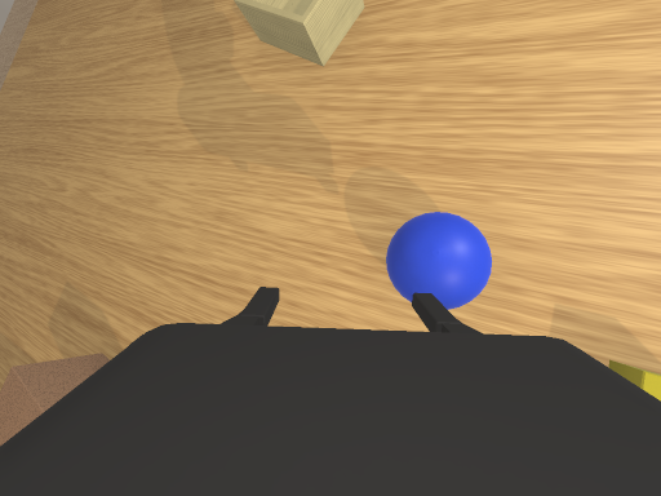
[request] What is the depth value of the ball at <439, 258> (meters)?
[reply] roughly 0.151 m
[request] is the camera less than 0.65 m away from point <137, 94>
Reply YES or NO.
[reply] YES
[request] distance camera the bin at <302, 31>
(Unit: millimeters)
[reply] roughly 261 mm
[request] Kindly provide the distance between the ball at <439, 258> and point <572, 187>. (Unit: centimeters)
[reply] roughly 12.8 cm
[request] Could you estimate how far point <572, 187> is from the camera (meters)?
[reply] roughly 0.190 m
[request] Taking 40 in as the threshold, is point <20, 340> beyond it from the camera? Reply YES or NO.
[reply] NO
